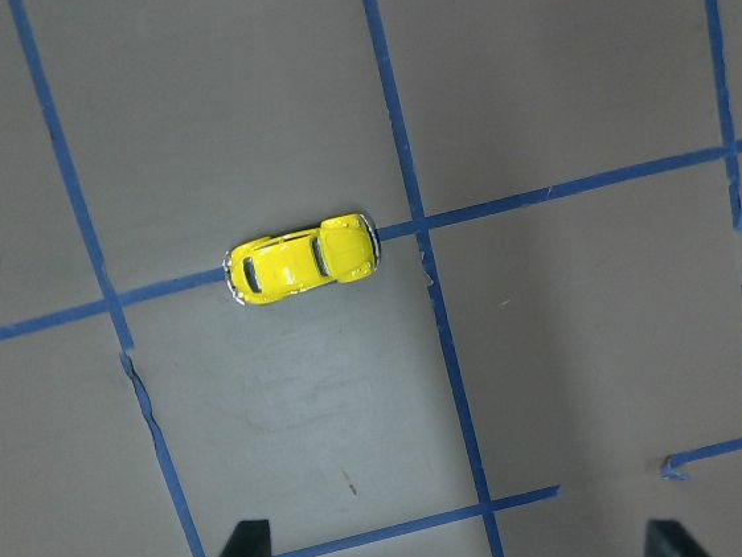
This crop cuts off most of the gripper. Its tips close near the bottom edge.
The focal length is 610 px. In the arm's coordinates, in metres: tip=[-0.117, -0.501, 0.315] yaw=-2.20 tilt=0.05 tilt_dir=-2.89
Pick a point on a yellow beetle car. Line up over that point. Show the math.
Yellow beetle car: at (267, 269)
Where the gripper would land: (407, 327)
Gap right in the image ≈ -0.099 m
Gap up in the image ≈ 0.051 m
Image right, in the arm's axes = (cos(yaw), sin(yaw)) = (cos(-2.20), sin(-2.20)) = (-0.589, -0.808)
Image up, in the arm's axes = (-sin(yaw), cos(yaw)) = (0.808, -0.589)
Move = gap right × image right + gap up × image up = -0.099 × (-0.589, -0.808) + 0.051 × (0.808, -0.589) = (0.100, 0.050) m
Target = tip + move = (-0.117, -0.501) + (0.100, 0.050) = (-0.017, -0.451) m
Length of the move = √(0.100² + 0.050²) = 0.112 m
Lined up before moving (within 0.02 m)? 0.112 ≥ 0.02, so no
